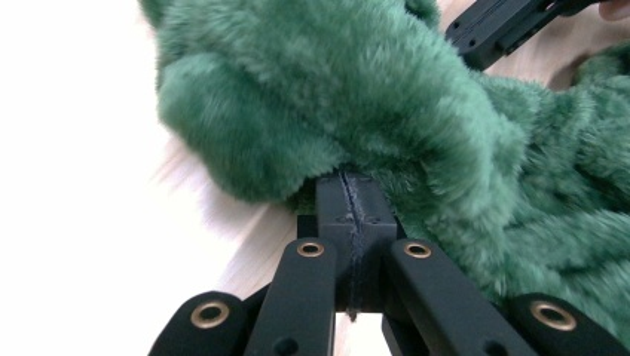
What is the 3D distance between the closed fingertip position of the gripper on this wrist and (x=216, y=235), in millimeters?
50

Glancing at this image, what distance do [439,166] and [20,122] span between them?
17.1 cm

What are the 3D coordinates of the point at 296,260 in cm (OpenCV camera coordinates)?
(-0.4, 1.7, 6.8)

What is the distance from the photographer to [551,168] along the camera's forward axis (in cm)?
14.2

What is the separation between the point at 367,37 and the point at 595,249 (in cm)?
10.2

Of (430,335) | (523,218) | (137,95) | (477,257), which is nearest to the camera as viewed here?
(430,335)

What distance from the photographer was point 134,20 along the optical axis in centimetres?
16.9

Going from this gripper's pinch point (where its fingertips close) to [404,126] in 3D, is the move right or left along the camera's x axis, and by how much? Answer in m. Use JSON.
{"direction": "right", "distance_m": 0.020}

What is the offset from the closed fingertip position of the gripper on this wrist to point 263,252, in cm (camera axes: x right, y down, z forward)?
(-2.9, 2.1, 0.8)

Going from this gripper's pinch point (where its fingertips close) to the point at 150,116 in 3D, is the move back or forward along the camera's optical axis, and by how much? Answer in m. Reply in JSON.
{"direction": "forward", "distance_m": 0.030}

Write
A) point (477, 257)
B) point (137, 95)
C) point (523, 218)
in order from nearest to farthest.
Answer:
1. point (477, 257)
2. point (523, 218)
3. point (137, 95)

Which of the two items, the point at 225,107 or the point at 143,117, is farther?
the point at 143,117

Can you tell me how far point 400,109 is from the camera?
0.103m

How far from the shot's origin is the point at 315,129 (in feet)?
0.362

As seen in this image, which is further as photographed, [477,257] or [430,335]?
[477,257]

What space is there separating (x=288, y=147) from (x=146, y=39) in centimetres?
11.3

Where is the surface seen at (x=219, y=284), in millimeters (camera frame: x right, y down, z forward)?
(-34, 38, 115)

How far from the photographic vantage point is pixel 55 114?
139mm

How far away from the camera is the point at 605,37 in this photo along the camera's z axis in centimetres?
19.9

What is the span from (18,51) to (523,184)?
243 mm

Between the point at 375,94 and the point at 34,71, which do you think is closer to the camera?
the point at 375,94

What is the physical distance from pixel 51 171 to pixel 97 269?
0.047m

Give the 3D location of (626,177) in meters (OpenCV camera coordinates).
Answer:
(0.132, 0.000, 0.136)

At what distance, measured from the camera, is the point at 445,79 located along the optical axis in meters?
0.100

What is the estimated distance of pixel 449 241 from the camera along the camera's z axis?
0.097m

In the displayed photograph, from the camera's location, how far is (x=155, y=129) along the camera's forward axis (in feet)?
0.461

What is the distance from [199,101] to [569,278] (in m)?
0.132
